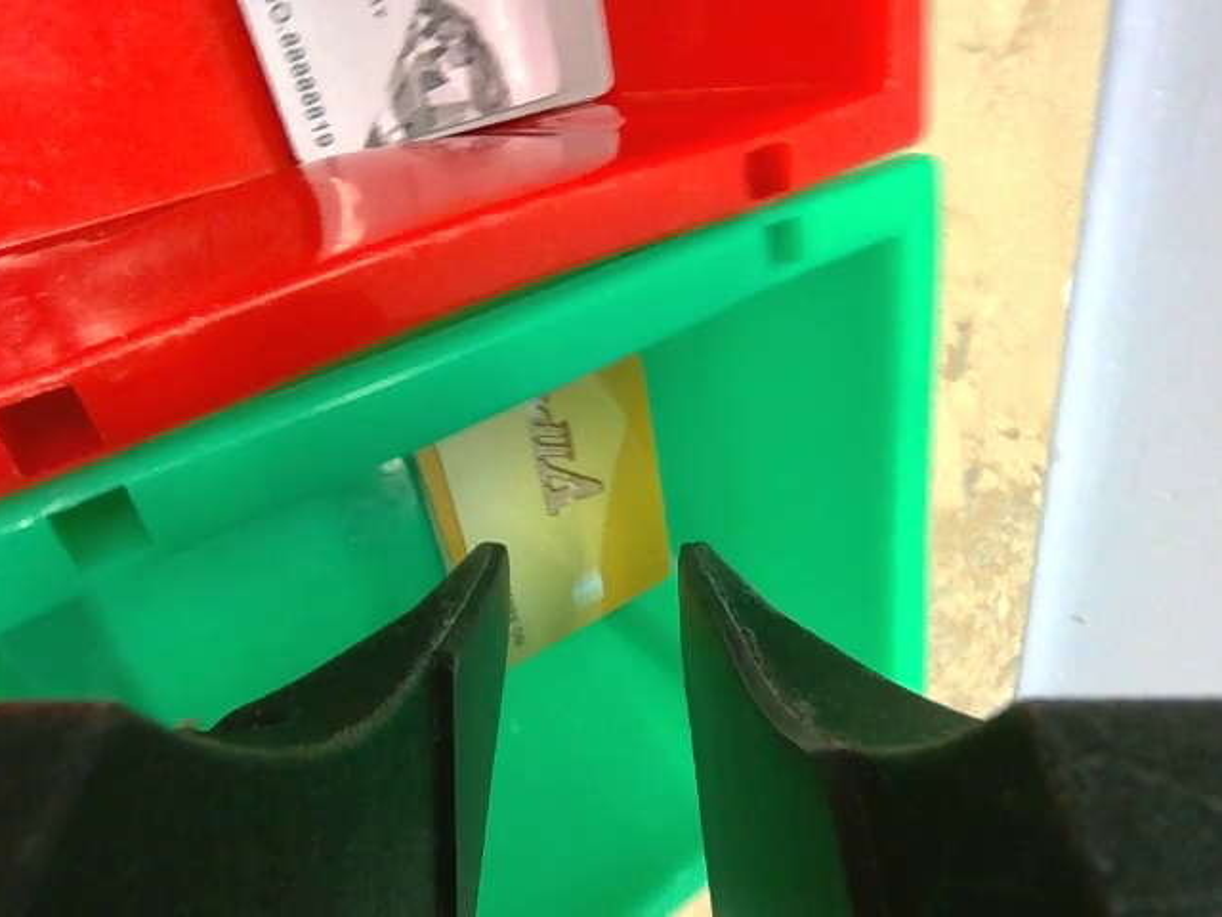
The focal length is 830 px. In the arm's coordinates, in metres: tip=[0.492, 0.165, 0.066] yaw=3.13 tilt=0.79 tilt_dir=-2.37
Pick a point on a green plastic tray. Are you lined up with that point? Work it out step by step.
Green plastic tray: pixel (779, 367)
Going straight down, the gripper lands at: (475, 480)
Gap right in the picture ≈ 0.042 m
Gap up in the picture ≈ 0.029 m
Picture right, in the arm's axes = (cos(yaw), sin(yaw)) = (cos(3.13), sin(3.13)) = (-1.000, 0.012)
Picture up, in the arm's axes = (-sin(yaw), cos(yaw)) = (-0.012, -1.000)
Move = gap right × picture right + gap up × picture up = 0.042 × (-1.000, 0.012) + 0.029 × (-0.012, -1.000) = (-0.042, -0.028) m
Target = tip + move = (0.492, 0.165) + (-0.042, -0.028) = (0.450, 0.137) m
Distance to move = √((-0.042)² + (-0.028)²) = 0.050 m
Lined up (within 0.02 m)? 0.050 ≥ 0.02, so no
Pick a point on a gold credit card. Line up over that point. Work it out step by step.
Gold credit card: pixel (543, 476)
Going straight down, the gripper lands at: (475, 480)
Gap right in the picture ≈ 0.017 m
Gap up in the picture ≈ -0.003 m
Picture right, in the arm's axes = (cos(yaw), sin(yaw)) = (cos(3.13), sin(3.13)) = (-1.000, 0.012)
Picture up, in the arm's axes = (-sin(yaw), cos(yaw)) = (-0.012, -1.000)
Move = gap right × picture right + gap up × picture up = 0.017 × (-1.000, 0.012) + (-0.003) × (-0.012, -1.000) = (-0.017, 0.003) m
Target = tip + move = (0.492, 0.165) + (-0.017, 0.003) = (0.475, 0.168) m
Distance to move = √((-0.017)² + 0.003²) = 0.017 m
Lined up before the move (within 0.02 m)? 0.017 < 0.02, so yes
